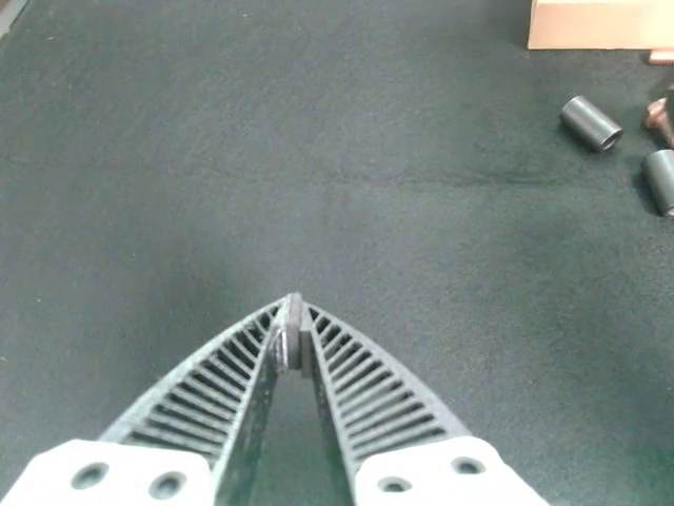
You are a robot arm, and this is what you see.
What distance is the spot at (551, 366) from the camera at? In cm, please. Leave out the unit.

24

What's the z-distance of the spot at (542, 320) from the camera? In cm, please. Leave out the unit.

25

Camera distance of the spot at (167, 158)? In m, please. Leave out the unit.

0.36

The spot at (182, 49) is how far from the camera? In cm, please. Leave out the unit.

41

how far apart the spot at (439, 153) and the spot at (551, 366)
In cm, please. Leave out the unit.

15

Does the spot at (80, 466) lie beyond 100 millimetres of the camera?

no

